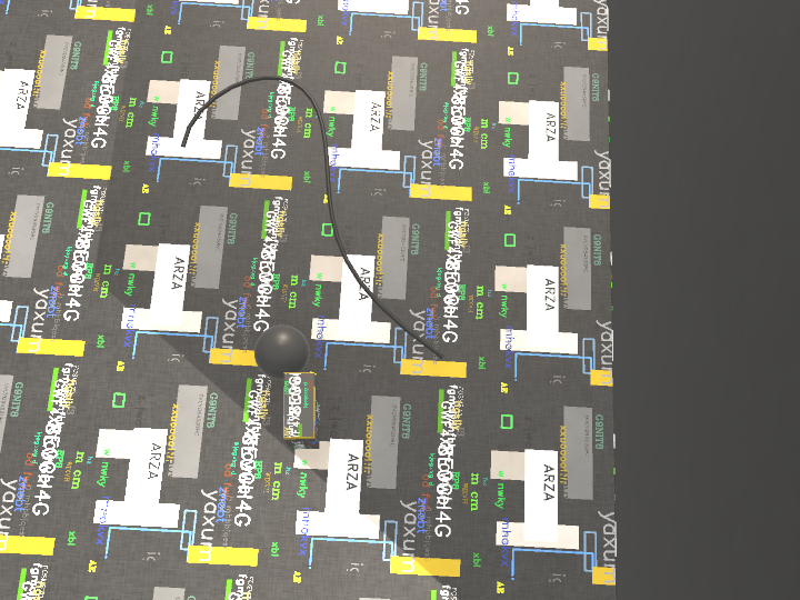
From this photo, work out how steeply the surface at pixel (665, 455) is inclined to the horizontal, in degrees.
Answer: 90
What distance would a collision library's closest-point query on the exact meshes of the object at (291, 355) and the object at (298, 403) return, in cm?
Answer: 0.6
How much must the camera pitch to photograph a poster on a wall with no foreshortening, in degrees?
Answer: 73
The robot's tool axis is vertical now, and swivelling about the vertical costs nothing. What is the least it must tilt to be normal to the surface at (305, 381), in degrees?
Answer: 0
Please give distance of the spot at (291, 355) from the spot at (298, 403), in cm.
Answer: 6.4
